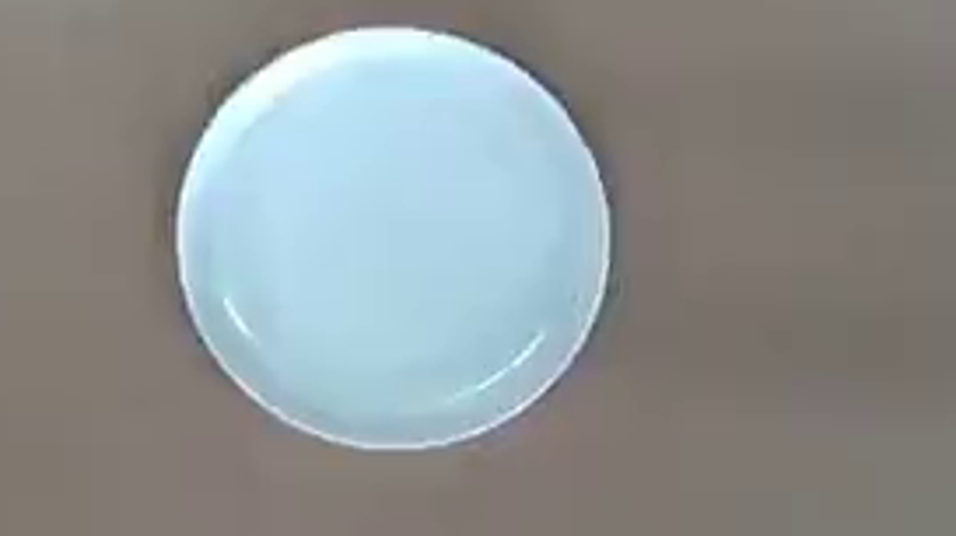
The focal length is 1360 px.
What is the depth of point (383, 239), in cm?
59.5
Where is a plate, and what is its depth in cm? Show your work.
Pixel: (390, 215)
Edges: (180, 238), (607, 238)
Size in pixels = 607 - 180 = 427 px
Actual size ≈ 18.5 cm
Depth = focal length × actual size / size in pixels = 1360 × 18.5 / 427 = 58.9 cm
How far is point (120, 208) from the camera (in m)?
0.606
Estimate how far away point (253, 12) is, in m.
0.583
